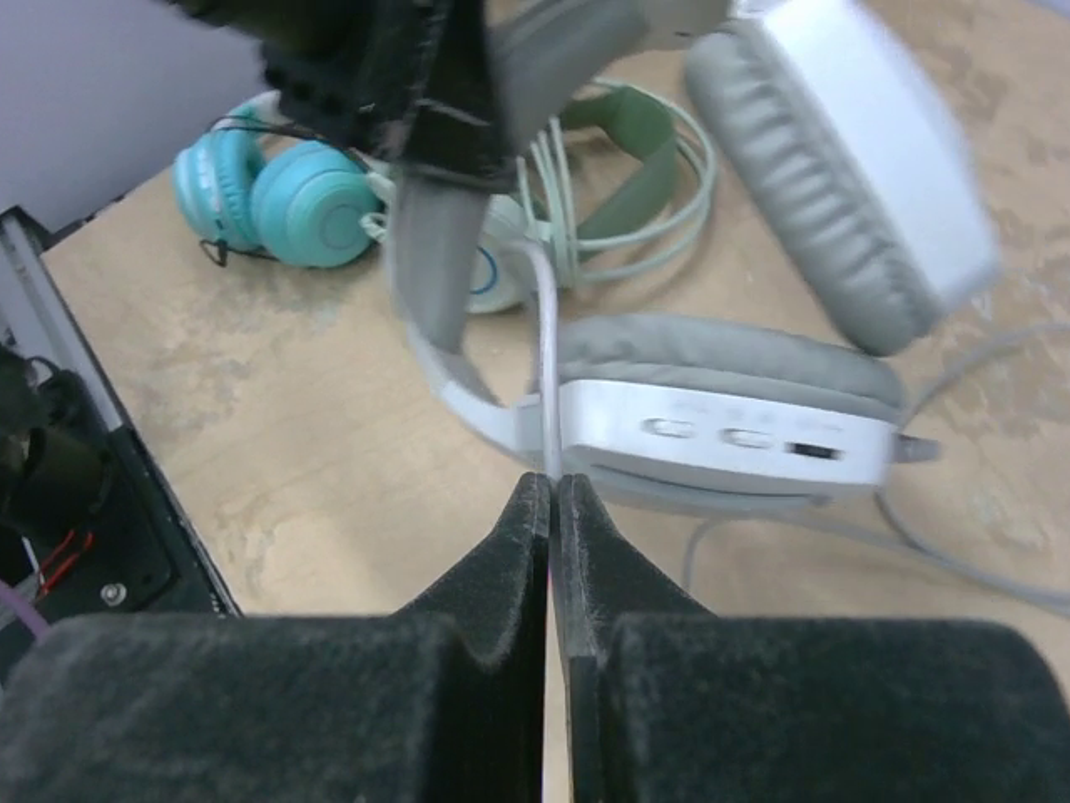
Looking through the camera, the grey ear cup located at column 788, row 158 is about 7.4 inches away.
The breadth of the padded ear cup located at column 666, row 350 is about 0.7 inches.
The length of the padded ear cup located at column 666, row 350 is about 3.8 inches.
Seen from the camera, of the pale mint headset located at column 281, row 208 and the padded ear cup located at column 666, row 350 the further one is the pale mint headset.
